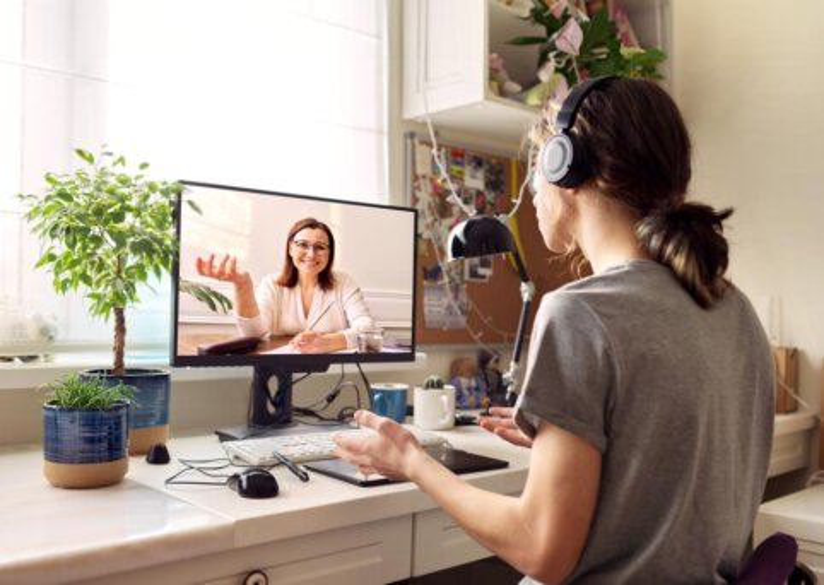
The camera sees the spot at 448,187 at a depth of 3.3 m.
Comparing how far the desk lamp seen at 486,247 and the keyboard seen at 306,445 are from the camera, the nearer is the keyboard.
The camera's distance to the computer monitor seen at 264,257 comes out to 2.6 m.
Depth-wise, of the monitor stand seen at 272,407 and the headphone seen at 565,142, the nearer is the headphone.
The image puts the spot at 730,183 at a depth of 3.7 m.
